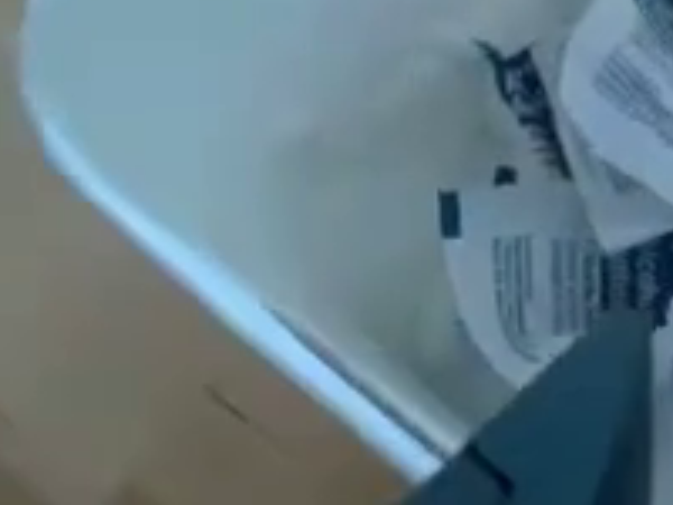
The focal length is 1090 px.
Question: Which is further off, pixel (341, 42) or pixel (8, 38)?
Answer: It would be pixel (8, 38).

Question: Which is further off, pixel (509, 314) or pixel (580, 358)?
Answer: It would be pixel (509, 314).

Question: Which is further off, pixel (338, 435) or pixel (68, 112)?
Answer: It would be pixel (338, 435).

